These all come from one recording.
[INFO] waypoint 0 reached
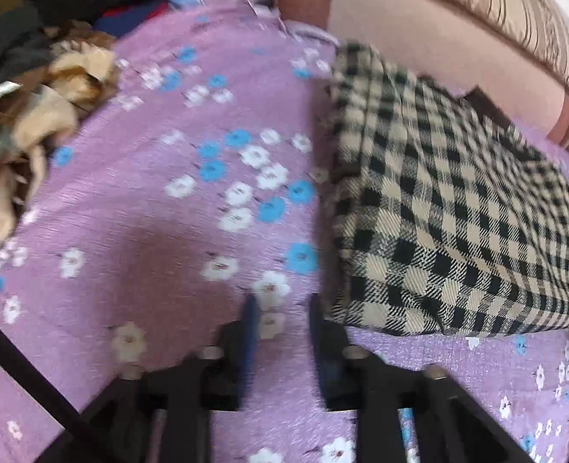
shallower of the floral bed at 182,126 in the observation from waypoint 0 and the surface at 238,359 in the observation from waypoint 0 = the surface at 238,359 in the observation from waypoint 0
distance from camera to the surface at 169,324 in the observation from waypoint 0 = 0.149 m
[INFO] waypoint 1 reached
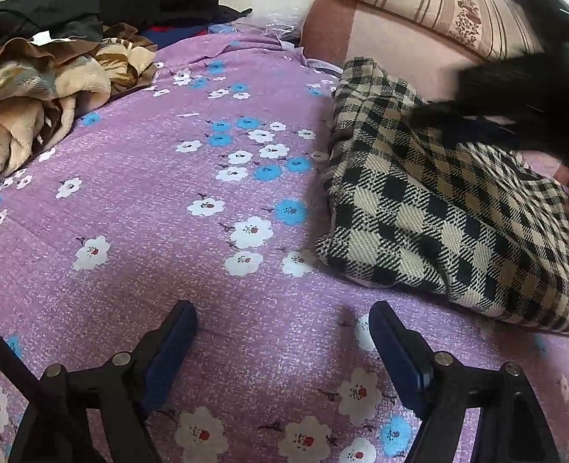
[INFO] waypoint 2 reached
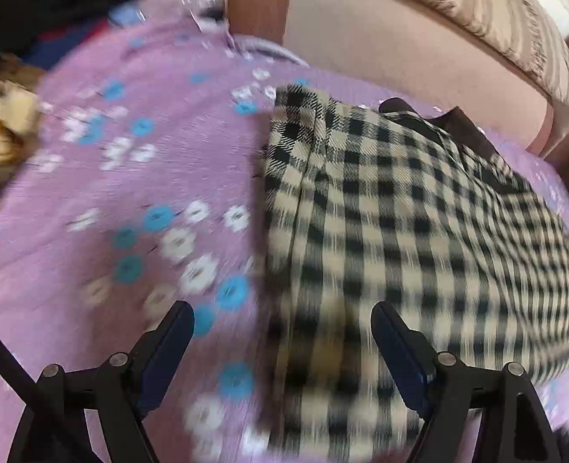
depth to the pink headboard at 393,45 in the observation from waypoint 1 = 0.396 m
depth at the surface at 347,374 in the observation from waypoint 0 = 0.069 m
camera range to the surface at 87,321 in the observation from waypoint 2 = 0.134 m
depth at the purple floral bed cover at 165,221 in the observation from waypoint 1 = 0.154 m
